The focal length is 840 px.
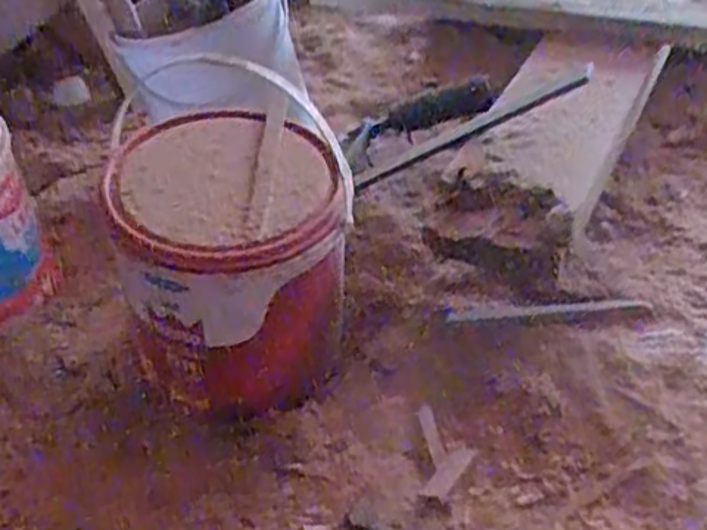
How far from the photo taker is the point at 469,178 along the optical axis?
2.245 feet

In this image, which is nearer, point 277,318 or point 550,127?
point 277,318

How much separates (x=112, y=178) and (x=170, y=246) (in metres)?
0.11

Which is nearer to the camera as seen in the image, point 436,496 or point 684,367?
point 436,496

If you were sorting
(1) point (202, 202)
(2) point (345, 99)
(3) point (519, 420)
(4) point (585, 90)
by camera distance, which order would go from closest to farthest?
1. (1) point (202, 202)
2. (3) point (519, 420)
3. (4) point (585, 90)
4. (2) point (345, 99)

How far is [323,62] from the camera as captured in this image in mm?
1239

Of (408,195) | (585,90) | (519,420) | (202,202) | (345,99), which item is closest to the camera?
(202,202)

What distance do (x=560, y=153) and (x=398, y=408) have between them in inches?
9.64

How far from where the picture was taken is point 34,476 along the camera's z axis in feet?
2.15

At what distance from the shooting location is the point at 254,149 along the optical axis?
2.115 ft

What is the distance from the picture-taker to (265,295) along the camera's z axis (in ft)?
1.94

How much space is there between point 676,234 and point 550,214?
0.786 ft

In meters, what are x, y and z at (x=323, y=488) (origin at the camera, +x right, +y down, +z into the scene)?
(-0.022, 0.165, 0.620)

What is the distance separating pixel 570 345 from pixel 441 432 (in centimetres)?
13.4

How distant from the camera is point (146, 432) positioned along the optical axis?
66.2 cm

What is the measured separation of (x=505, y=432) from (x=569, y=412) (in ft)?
0.17

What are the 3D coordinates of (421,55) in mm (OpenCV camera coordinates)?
(90, -277, 1114)

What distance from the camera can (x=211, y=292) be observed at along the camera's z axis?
582 mm

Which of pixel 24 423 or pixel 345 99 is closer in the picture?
pixel 24 423

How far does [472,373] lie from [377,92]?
568 mm

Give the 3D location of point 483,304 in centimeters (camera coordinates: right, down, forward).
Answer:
(11.4, 3.4, 74.6)

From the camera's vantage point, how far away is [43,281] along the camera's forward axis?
753 mm

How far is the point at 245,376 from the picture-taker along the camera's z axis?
2.115 ft
